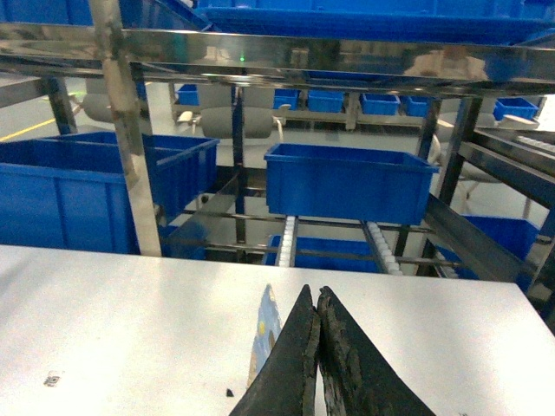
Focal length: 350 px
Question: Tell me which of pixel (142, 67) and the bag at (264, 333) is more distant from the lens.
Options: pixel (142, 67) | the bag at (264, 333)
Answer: pixel (142, 67)

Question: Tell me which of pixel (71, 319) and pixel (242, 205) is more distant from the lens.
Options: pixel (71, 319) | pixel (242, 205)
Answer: pixel (242, 205)

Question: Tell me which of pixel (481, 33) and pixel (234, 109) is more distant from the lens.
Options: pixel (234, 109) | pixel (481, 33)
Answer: pixel (234, 109)

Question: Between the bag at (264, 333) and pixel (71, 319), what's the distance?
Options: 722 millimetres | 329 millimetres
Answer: 329 millimetres

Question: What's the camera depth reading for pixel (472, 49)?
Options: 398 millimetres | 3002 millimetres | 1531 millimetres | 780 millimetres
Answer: 398 millimetres

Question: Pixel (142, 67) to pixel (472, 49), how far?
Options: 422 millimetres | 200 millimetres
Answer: 422 millimetres

